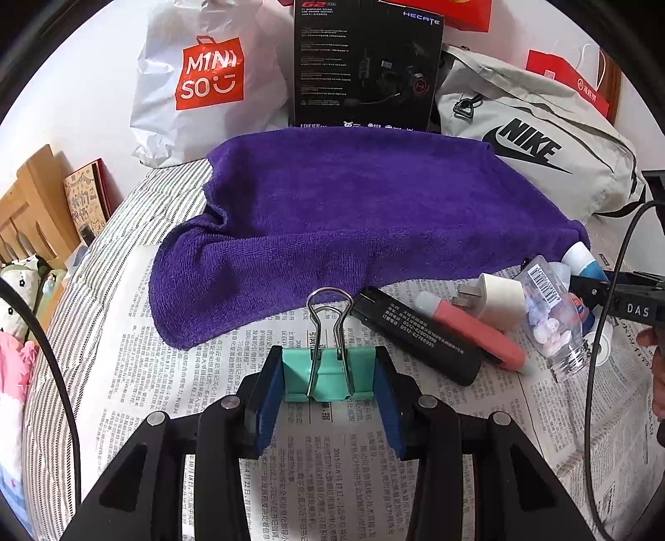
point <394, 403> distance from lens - 79 millimeters
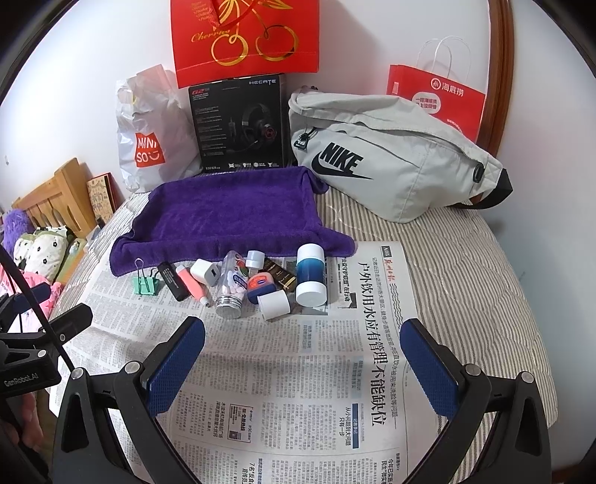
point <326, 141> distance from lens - 405 millimeters
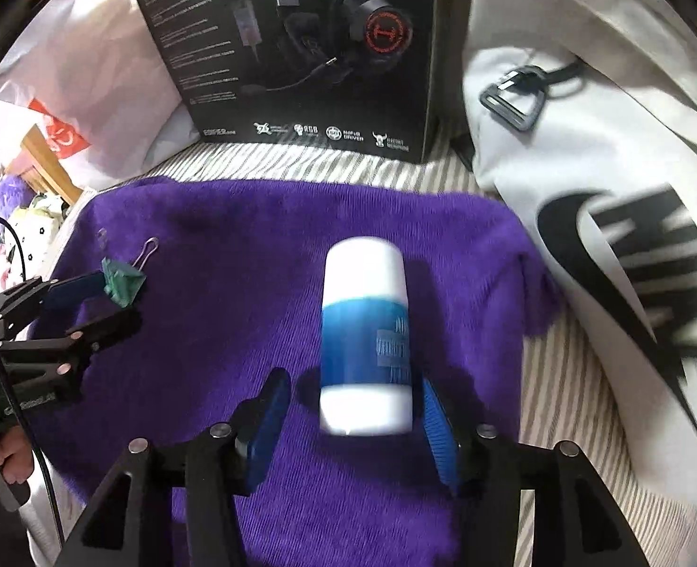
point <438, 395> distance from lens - 91 millimeters
